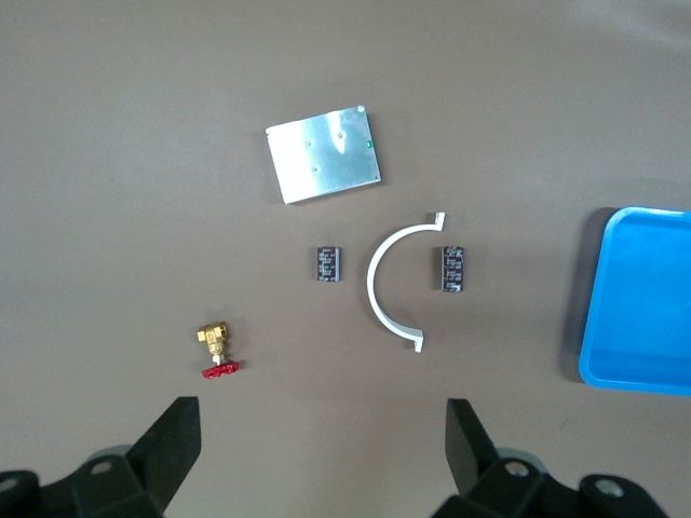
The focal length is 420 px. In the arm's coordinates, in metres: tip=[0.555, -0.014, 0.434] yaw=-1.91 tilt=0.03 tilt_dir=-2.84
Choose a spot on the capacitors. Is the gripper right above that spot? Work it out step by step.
Capacitors: pixel (329, 262)
Spot straight below the gripper: (335, 274)
Gap right in the image ≈ -0.008 m
Gap up in the image ≈ 0.016 m
Image right, in the arm's axes = (cos(yaw), sin(yaw)) = (cos(-1.91), sin(-1.91)) = (-0.333, -0.943)
Image up, in the arm's axes = (-sin(yaw), cos(yaw)) = (0.943, -0.333)
Move = gap right × image right + gap up × image up = -0.008 × (-0.333, -0.943) + 0.016 × (0.943, -0.333) = (0.018, 0.002) m
Goal = tip + move = (0.555, -0.014) + (0.018, 0.002) = (0.573, -0.012) m
Length of the move = √(0.018² + 0.002²) = 0.018 m
Lined up (within 0.02 m)? 0.018 < 0.02, so yes
